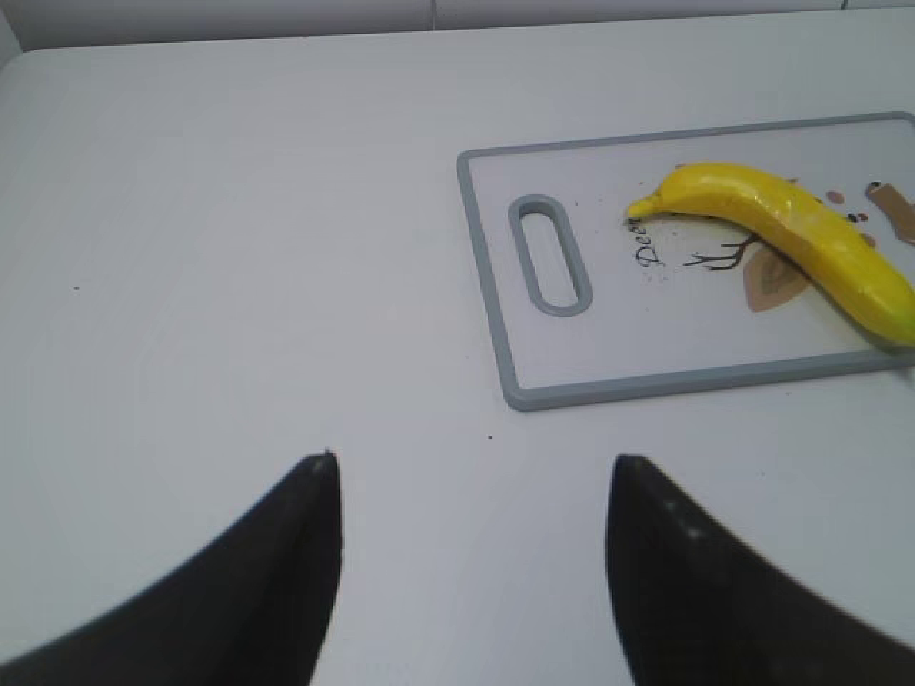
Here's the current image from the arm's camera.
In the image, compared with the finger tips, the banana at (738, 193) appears higher.
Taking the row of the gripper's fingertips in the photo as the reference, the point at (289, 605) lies below it.
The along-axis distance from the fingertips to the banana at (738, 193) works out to 355 mm.
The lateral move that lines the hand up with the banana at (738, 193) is 174 mm to the right.
